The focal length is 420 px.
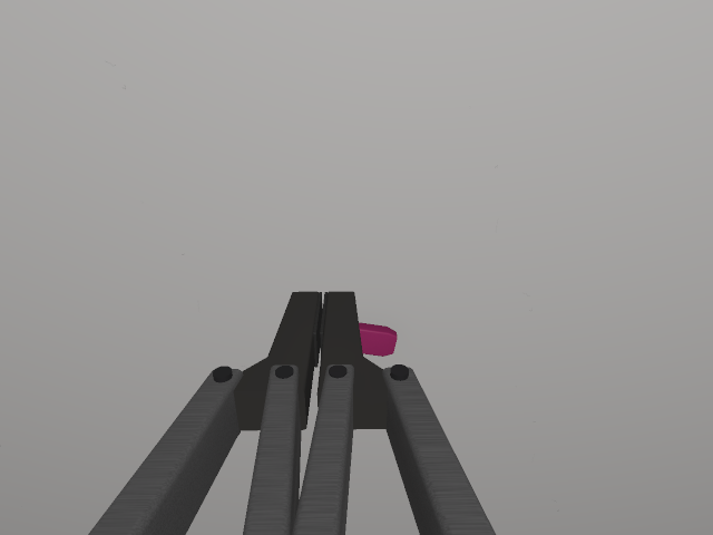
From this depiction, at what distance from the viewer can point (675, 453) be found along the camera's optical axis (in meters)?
0.305

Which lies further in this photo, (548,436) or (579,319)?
(548,436)

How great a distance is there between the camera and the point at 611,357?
0.894 feet

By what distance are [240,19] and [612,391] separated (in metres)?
0.312

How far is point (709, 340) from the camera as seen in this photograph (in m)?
0.271

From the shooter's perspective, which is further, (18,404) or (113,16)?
(18,404)

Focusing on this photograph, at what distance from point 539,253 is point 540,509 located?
0.688ft

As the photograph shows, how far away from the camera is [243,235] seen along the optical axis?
0.234 meters

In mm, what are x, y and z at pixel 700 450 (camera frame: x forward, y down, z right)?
(305, 132, 248)

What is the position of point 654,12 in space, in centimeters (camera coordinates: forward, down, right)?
(20.1, -12.1, 14.2)

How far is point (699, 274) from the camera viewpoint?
0.253 meters

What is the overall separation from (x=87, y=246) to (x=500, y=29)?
0.795 ft

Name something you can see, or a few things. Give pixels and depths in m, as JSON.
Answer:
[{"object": "USB stick", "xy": [377, 339], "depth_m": 0.251}]

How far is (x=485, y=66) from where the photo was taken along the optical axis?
0.207 meters

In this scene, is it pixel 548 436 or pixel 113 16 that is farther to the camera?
pixel 548 436

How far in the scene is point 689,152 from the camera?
0.742 feet

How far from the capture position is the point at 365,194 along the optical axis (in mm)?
228

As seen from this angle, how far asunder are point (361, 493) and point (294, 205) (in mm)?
216
